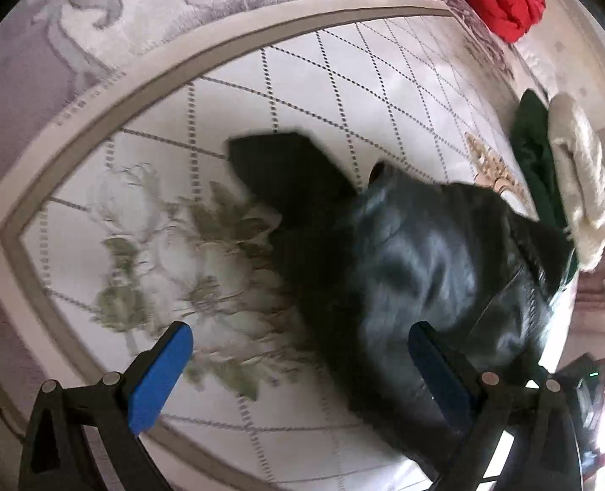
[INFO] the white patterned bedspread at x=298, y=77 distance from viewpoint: 0.169 m
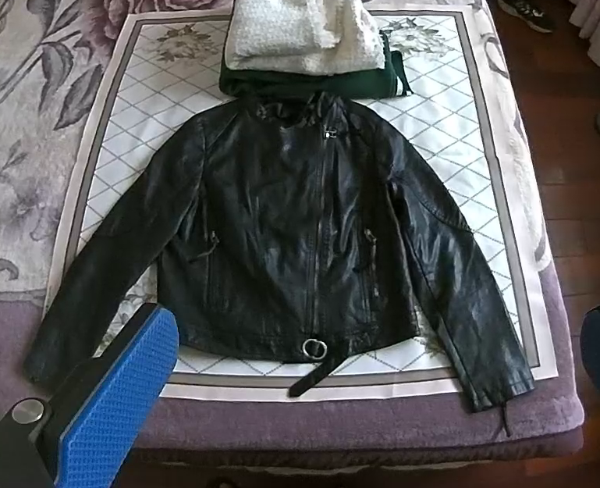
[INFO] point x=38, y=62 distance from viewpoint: 0.996 m
